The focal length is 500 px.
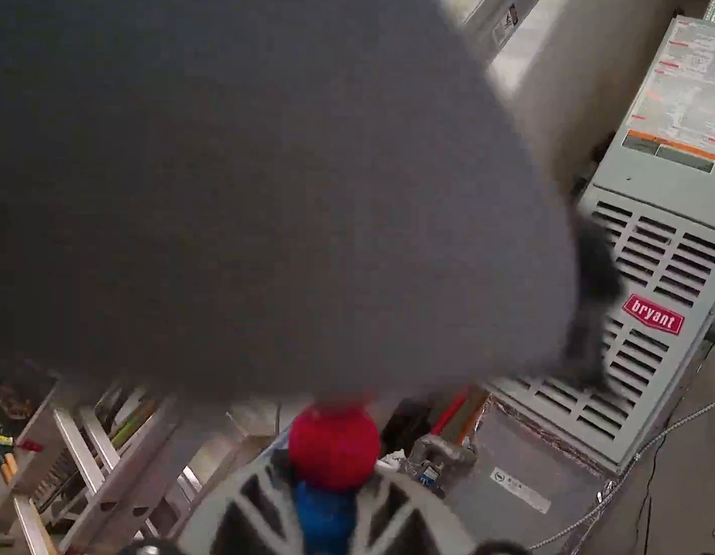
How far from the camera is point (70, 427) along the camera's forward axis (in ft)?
3.448

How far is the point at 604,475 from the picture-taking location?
1.029 m

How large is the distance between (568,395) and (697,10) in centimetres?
185.3

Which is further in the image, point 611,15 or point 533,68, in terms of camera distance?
point 611,15

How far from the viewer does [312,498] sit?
102mm

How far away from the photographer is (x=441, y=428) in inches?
57.35

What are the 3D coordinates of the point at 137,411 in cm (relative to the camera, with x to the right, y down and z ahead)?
(-67.7, 40.3, 143.1)

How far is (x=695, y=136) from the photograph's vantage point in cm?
101.0

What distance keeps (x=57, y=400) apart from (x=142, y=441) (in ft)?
1.160

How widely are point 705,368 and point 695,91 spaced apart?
84.0cm

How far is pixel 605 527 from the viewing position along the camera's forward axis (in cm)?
140.5

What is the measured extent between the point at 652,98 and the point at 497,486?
3.157ft

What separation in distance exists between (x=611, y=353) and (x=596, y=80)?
1.005 m

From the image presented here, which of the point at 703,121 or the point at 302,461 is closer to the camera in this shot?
the point at 302,461

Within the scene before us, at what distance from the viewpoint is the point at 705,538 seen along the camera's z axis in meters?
1.283

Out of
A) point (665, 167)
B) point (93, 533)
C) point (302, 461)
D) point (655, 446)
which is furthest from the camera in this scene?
point (655, 446)

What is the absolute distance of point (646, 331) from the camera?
94.3cm

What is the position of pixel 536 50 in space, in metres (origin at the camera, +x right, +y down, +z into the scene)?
(0.459, -0.581, 1.258)

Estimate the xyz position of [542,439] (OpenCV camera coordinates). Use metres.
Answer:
(0.439, 0.373, 1.127)

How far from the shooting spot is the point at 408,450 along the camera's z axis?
147.9 cm

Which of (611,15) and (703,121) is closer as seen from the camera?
(703,121)

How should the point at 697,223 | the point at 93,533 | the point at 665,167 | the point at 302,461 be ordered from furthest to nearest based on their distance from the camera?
the point at 665,167, the point at 697,223, the point at 93,533, the point at 302,461

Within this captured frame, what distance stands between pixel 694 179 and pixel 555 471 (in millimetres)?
693
